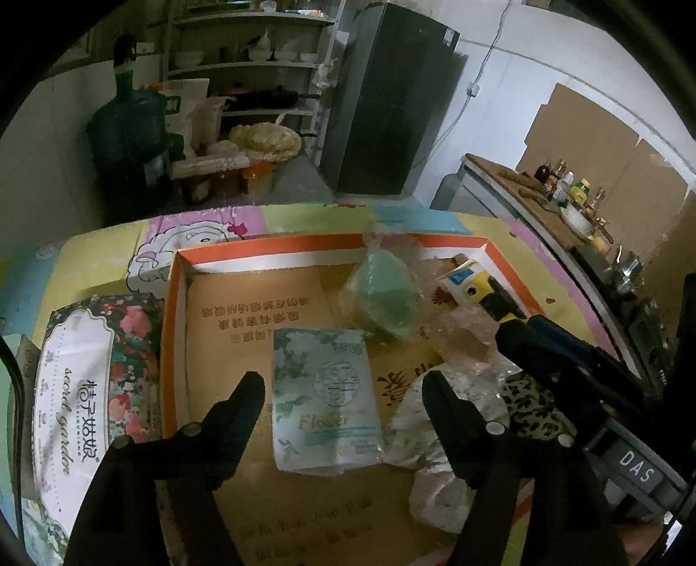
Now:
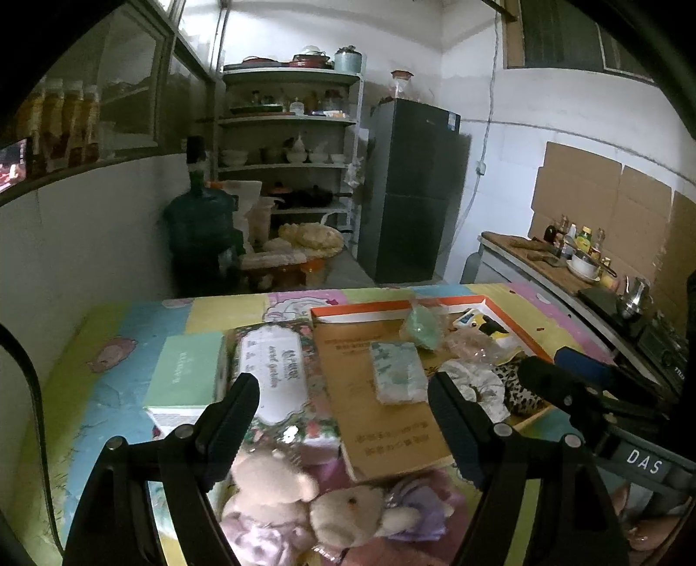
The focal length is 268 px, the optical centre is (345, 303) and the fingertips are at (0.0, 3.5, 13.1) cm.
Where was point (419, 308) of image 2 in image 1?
[380, 254]
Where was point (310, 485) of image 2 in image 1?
out of view
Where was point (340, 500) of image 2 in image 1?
out of view
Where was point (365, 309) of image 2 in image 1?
[285, 247]
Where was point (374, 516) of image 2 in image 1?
out of view
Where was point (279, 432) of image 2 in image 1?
out of view
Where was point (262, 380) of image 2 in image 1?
[49, 455]
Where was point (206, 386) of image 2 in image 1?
out of view
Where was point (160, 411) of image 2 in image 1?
out of view
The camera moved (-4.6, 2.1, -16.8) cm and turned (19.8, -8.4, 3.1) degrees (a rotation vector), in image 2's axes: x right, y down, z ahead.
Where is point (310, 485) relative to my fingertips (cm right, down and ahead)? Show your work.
Same point in image 1: out of view, so can't triangulate
Depth ≈ 13.7 cm
Right of the camera ≈ -2.2 cm
Down from the camera ≈ 11.3 cm
Offset = (right, down, depth) - fingertips = (-2.2, 11.3, 13.7) - (0.0, 3.5, 13.1) = (-2.2, 7.8, 0.6) cm
Would closing now pinch that exact spot? no
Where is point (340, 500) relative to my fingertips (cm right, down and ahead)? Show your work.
Same point in image 1: out of view, so can't triangulate
Depth ≈ 13.4 cm
Right of the camera ≈ -0.3 cm
Down from the camera ≈ 12.3 cm
Offset = (right, down, depth) - fingertips = (-0.3, 12.3, 13.4) - (0.0, 3.5, 13.1) = (-0.3, 8.8, 0.3) cm
Would closing now pinch that exact spot? no
